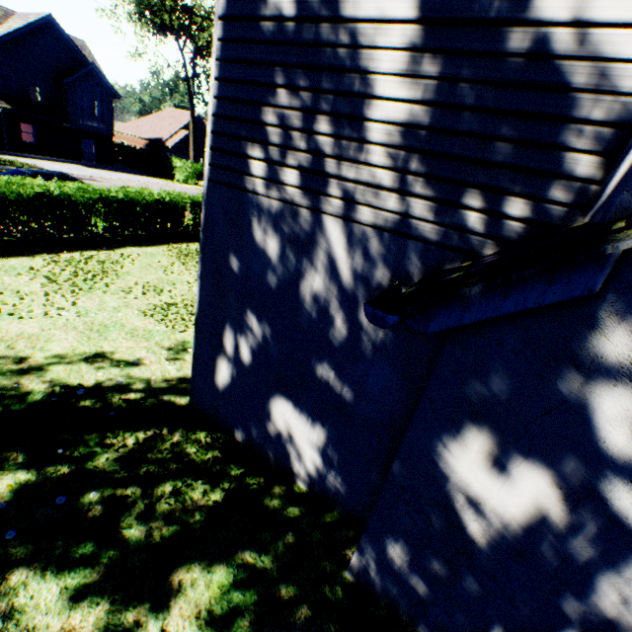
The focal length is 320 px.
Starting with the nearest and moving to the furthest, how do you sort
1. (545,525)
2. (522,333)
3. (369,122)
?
(522,333)
(545,525)
(369,122)

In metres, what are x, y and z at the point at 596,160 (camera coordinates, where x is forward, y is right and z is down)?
(2.10, 1.86, -1.03)

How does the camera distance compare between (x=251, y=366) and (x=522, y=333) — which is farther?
(x=251, y=366)

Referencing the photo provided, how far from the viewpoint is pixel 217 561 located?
131 inches

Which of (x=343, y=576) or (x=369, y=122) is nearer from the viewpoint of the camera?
(x=369, y=122)

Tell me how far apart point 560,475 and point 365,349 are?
1.78 meters

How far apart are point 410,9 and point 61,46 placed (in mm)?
41210

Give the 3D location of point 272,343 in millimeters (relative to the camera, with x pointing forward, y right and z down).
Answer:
(3908, -543, 336)

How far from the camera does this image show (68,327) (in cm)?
646

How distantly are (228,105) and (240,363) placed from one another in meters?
3.03

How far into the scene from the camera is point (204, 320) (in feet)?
14.5

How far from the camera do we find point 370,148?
9.07 feet

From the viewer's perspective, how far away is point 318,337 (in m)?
3.55

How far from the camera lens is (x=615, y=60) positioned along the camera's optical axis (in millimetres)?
1942

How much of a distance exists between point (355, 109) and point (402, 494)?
11.2 feet

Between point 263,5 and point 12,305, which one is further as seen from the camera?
point 12,305

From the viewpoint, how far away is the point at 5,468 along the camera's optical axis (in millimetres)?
3709

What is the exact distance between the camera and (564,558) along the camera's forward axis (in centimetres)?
227

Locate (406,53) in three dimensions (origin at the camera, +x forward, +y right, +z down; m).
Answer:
(2.46, 0.70, -2.04)

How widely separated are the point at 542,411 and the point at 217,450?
403 cm

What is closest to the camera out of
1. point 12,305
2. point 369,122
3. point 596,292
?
point 596,292

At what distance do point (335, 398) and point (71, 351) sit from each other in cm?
521

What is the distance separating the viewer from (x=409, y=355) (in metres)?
3.08
